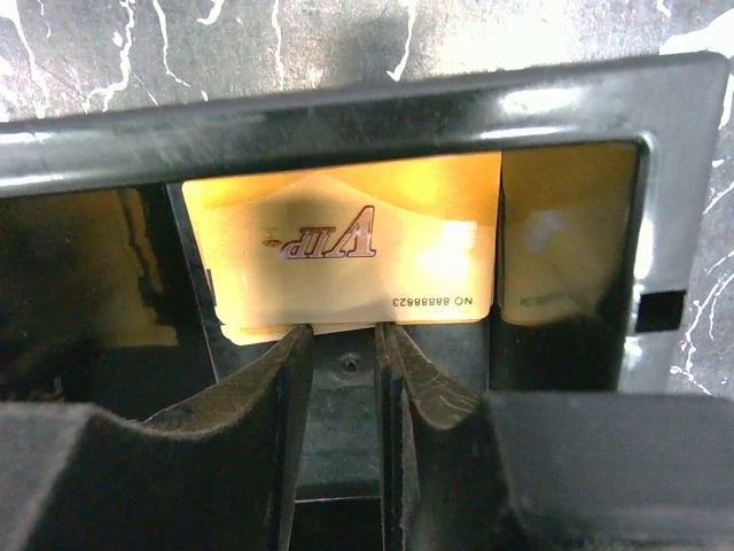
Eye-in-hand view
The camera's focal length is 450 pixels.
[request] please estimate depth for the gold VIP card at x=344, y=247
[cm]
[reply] Looks like 13.2 cm.
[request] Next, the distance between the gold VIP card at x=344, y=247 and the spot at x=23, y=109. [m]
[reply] 0.104 m
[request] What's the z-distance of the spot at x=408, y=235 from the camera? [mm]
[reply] Roughly 130 mm.
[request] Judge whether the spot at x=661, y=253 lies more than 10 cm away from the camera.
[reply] no
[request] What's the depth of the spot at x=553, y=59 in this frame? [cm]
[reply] I'd estimate 12.4 cm.
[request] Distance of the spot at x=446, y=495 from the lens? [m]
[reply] 0.055 m or so.
